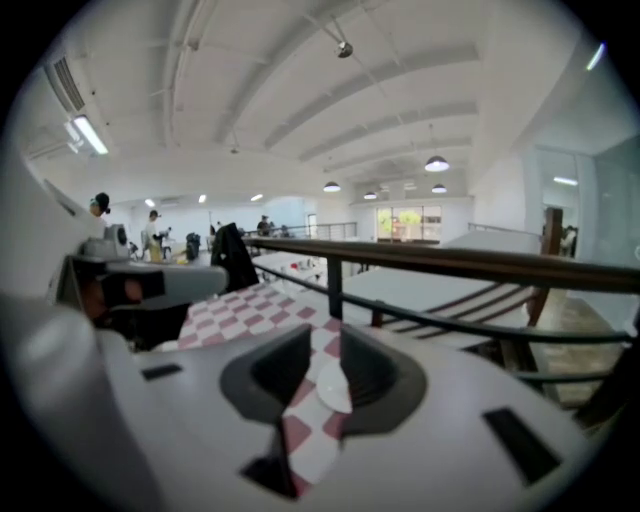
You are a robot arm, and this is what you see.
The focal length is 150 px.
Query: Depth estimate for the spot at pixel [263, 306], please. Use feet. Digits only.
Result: 2.1
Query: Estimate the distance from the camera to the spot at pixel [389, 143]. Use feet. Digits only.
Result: 12.1
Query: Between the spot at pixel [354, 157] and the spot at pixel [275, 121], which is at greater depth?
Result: spot at pixel [354, 157]
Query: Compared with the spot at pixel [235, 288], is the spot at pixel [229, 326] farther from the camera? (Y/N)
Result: N
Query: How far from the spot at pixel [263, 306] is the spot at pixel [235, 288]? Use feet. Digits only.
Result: 1.2
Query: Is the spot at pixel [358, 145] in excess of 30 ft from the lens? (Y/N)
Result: N
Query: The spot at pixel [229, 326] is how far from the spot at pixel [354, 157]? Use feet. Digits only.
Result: 19.1
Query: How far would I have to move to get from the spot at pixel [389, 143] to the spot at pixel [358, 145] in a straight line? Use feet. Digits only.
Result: 3.1
